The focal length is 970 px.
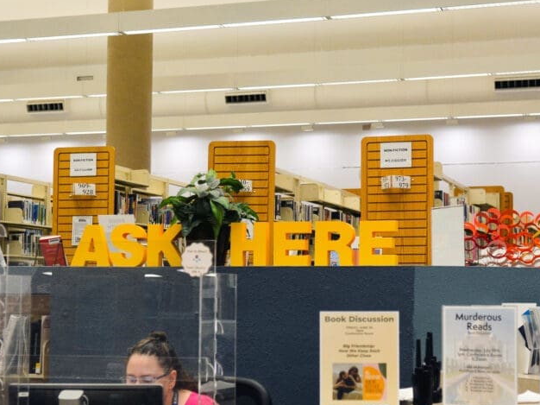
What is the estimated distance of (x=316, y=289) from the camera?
4.09 meters

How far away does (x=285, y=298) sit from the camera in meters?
4.13

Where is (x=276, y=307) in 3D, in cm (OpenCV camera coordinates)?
(3, 45, 414)

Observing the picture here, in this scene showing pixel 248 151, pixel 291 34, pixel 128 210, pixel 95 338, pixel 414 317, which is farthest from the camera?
pixel 291 34

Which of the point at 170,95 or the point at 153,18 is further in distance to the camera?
the point at 170,95

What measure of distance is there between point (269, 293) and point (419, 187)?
3345 millimetres

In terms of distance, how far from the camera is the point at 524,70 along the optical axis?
10457 mm

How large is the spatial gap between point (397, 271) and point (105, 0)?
9290 millimetres

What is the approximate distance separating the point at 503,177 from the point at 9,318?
1179 centimetres

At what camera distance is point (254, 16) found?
8.07 meters

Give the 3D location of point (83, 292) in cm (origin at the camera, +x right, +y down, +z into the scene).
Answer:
(-57, 28, 301)

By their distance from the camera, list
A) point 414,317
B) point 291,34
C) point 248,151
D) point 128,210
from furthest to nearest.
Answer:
point 291,34, point 128,210, point 248,151, point 414,317

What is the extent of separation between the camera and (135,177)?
950 centimetres

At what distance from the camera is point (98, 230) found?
4.58 meters

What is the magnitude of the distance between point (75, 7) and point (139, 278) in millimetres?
10479

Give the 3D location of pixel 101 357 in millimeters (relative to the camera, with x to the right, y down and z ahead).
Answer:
(-491, 452, 2838)

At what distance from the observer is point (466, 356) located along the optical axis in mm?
2405

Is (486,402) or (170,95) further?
(170,95)

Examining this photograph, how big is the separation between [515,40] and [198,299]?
1143cm

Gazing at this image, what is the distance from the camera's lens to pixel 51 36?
28.5 ft

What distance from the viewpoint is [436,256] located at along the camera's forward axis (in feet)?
13.6

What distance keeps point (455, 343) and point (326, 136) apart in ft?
40.9
